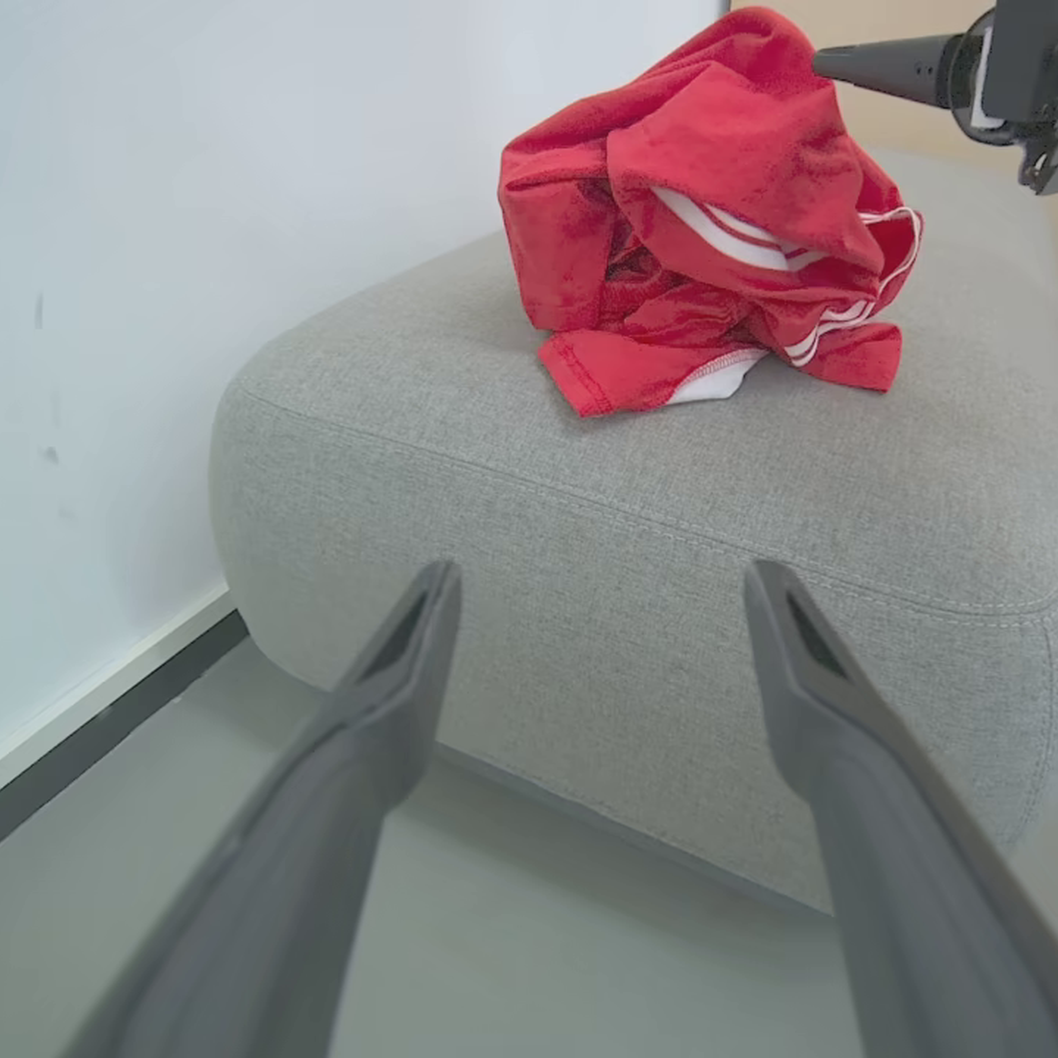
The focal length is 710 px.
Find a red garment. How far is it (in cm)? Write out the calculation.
Location: (710, 225)
Edges: (541, 356), (873, 163)
Span in the image = sqrt((873 - 541)^2 + (356 - 163)^2) = 384 px
Actual span: about 19.8 cm
Distance = focal length * actual span / span in the image = 710 * 19.8 / 384 = 36.6 cm
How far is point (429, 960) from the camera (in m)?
0.48
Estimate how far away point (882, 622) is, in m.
0.33
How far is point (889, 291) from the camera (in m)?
0.38
